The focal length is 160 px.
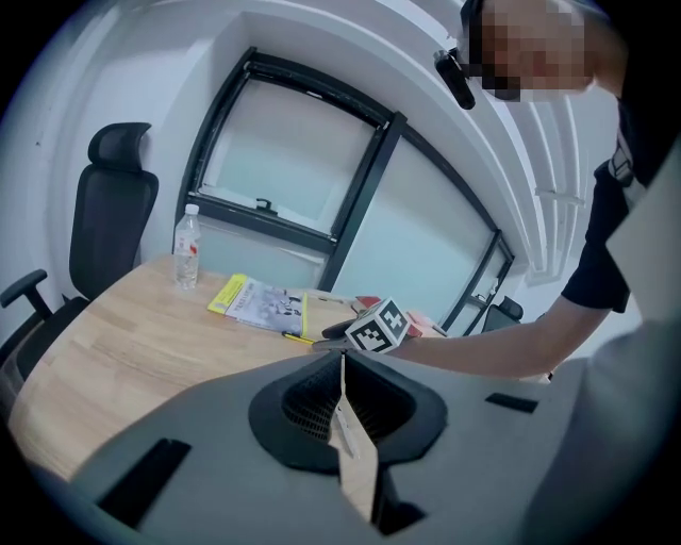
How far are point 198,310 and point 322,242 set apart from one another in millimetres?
715

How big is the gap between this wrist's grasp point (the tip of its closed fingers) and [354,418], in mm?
269

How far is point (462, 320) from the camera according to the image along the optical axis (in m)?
2.011

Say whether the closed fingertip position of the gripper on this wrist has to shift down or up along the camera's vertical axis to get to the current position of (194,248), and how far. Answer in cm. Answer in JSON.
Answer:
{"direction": "up", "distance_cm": 11.4}

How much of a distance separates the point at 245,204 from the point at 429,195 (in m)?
1.247

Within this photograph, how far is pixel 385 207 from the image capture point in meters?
1.011

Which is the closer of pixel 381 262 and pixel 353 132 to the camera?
pixel 353 132

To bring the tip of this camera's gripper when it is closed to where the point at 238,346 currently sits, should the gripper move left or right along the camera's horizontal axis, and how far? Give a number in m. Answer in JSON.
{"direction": "left", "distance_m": 0.228}

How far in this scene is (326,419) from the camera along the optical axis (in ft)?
0.288

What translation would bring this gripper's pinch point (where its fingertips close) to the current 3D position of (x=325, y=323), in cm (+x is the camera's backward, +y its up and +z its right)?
(-39.9, -11.3, -6.0)

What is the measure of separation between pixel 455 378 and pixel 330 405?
0.269ft

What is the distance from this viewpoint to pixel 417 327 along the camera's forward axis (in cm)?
74.3

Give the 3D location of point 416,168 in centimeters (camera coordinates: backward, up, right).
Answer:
(-95.0, 72.5, 52.7)

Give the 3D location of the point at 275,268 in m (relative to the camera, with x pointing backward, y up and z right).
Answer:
(-0.964, 0.021, -0.414)

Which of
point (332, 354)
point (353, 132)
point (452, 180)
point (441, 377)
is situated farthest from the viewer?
point (452, 180)

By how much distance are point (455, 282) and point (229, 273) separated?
2099mm

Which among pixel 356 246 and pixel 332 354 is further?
pixel 356 246

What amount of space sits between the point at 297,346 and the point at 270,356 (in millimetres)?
74

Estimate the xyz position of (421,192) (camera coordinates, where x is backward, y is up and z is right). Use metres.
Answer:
(-1.036, 0.589, 0.592)

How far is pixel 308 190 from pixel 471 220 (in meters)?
1.556

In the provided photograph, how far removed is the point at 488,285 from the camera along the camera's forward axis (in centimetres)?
191.7

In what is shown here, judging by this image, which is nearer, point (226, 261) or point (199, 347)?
point (199, 347)

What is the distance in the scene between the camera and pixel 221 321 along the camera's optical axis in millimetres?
327

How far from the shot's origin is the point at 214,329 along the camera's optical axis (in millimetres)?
298

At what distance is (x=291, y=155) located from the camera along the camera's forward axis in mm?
736

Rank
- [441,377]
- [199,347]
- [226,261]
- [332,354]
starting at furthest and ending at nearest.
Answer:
1. [226,261]
2. [199,347]
3. [332,354]
4. [441,377]

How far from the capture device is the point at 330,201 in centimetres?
90.0
